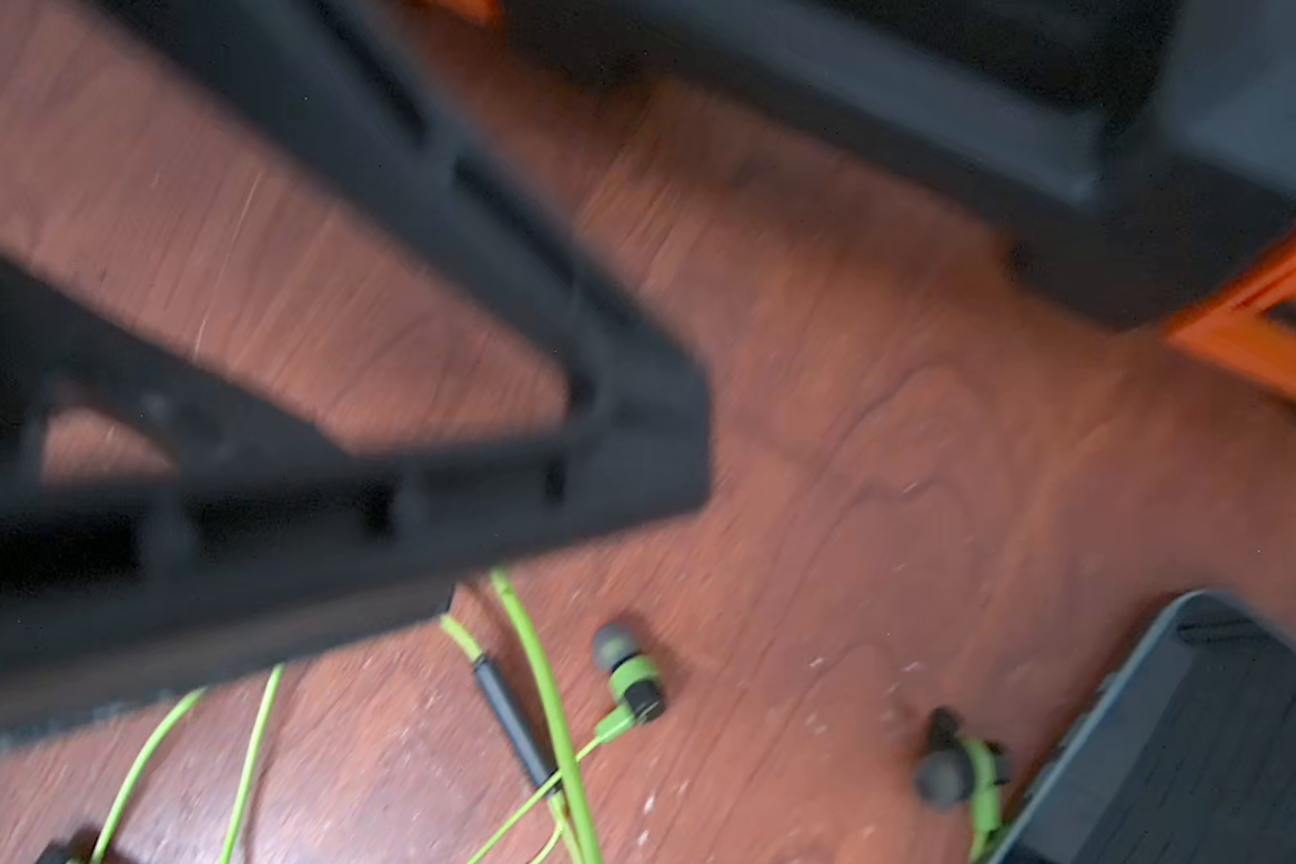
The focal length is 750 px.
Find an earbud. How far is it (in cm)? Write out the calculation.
Position in the image: (632, 673)
Opposite edges: (605, 625), (654, 718)
Size in the image = sqrt((654 - 605)^2 + (718 - 625)^2) = 105 px
Physical size ≈ 2.5 cm
Distance = focal length * physical size / size in the image = 750 * 2.5 / 105 = 17.9 cm
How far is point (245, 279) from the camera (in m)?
0.220
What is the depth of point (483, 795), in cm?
19.3
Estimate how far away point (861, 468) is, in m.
0.200
